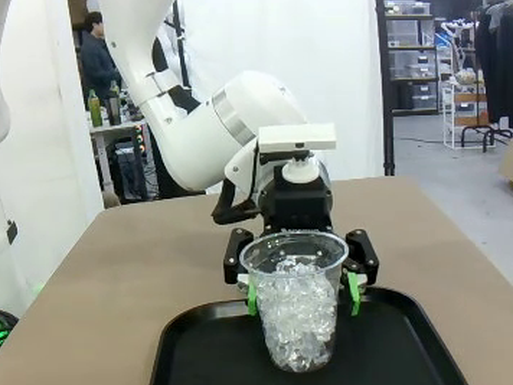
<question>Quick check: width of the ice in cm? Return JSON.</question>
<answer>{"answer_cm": 6.0}</answer>
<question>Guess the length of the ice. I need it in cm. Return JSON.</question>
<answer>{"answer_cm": 9.8}</answer>
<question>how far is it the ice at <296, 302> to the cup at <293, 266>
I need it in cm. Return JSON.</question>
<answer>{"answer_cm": 3.7}</answer>
